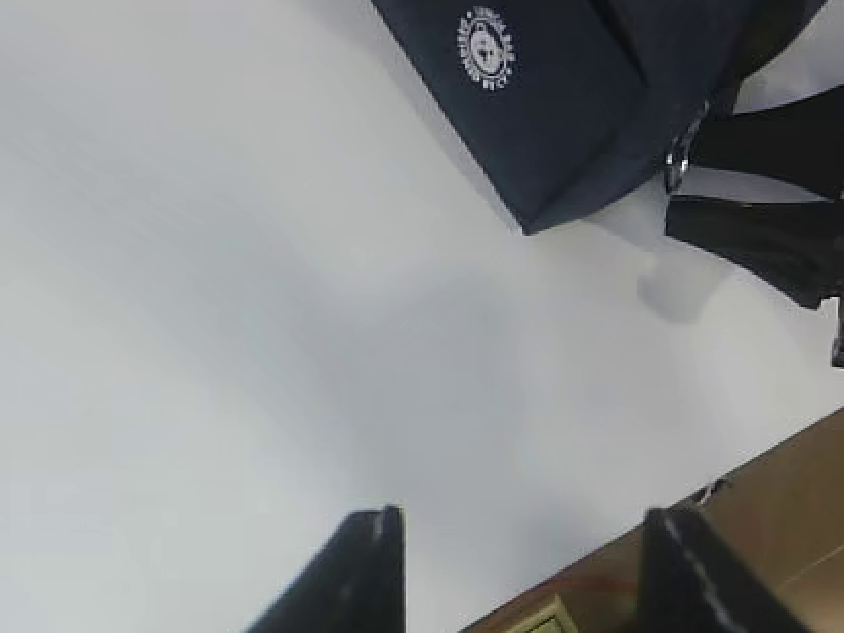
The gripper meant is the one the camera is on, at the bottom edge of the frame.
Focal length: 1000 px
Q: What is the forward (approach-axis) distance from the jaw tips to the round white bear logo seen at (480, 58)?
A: 13in
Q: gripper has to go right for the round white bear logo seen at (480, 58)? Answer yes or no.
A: no
